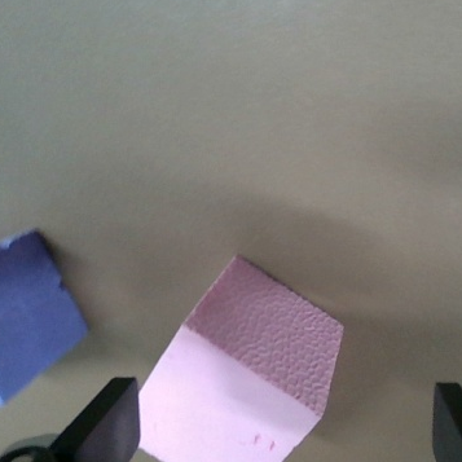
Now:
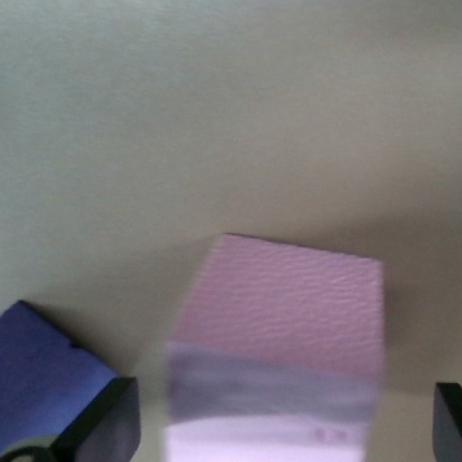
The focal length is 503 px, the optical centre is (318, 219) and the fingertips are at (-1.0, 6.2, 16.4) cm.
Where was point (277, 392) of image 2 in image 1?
[241, 395]
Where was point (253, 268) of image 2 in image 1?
[251, 293]
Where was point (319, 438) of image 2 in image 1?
[253, 441]
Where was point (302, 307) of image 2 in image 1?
[280, 339]
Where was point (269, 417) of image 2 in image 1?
[225, 412]
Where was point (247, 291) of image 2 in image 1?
[244, 310]
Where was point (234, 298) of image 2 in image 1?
[234, 312]
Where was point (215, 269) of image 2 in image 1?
[224, 282]
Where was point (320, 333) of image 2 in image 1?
[288, 364]
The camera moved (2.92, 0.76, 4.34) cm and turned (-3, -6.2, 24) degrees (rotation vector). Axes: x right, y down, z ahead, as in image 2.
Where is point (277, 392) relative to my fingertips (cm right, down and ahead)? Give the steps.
Same point in image 1: (241, 395)
Lens distortion: small
Corrected for the turn = (241, 395) rotated by (3, 6.2, -24) degrees = (366, 371)
Disparity in x = 366 - 277 = 89 px
Pixels from centre = 366 - 318 = 48 px
Depth = (focal length * move right - pixels from centre * move ahead) / disparity = (503 * 2.92 - 48 * 4.34) / 89 = (1468.76 - 208.32) / 89 = 1260.44 / 89 = 14.2 cm
Right of the camera = (x - centre x) * depth / focal length = (277 - 318) * 14.2 / 503 = -1.2 cm
Down from the camera = (y - centre y) * depth / focal length = (392 - 219) * 14.2 / 503 = 4.9 cm
Offset = (right, down, depth) - fingertips = (-1.2, 4.9, 14.2) - (-1.0, 6.2, 16.4) = (-0.2, -1.3, -2.2) cm
Between the fingers? maybe
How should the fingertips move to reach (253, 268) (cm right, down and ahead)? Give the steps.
Same point in image 1: (251, 293)
Lens distortion: small
Corrected for the turn = (251, 293) rotated by (3, 6.2, -24) degrees = (334, 276)
Disparity in x = 334 - 253 = 81 px
Pixels from centre = 334 - 318 = 16 px
Depth = (focal length * move right - pixels from centre * move ahead) / disparity = (503 * 2.92 - 16 * 4.34) / 81 = (1468.76 - 69.44) / 81 = 1399.32 / 81 = 17.3 cm
Right of the camera = (x - centre x) * depth / focal length = (253 - 318) * 17.3 / 503 = -2.2 cm
Down from the camera = (y - centre y) * depth / focal length = (268 - 219) * 17.3 / 503 = 1.7 cm
Offset = (right, down, depth) - fingertips = (-2.2, 1.7, 17.3) - (-1.0, 6.2, 16.4) = (-1.2, -4.5, 0.9) cm
Between the fingers? no
